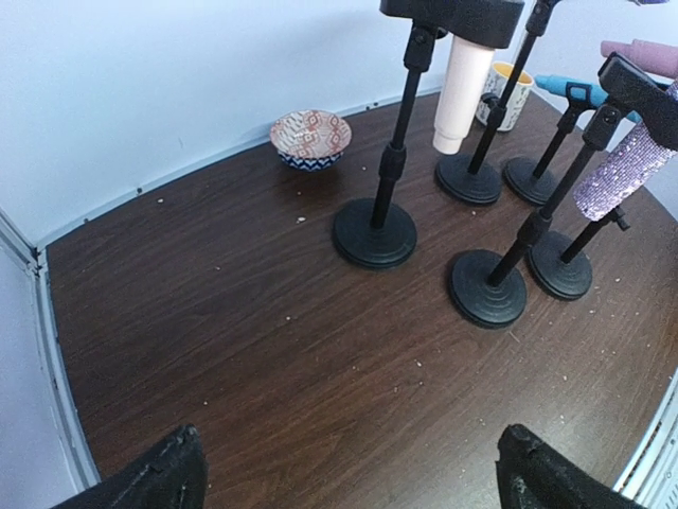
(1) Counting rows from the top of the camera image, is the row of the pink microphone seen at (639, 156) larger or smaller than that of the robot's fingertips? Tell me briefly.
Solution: The row number is smaller for the pink microphone seen at (639, 156).
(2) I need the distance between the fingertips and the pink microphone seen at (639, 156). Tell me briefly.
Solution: approx 27.8 cm
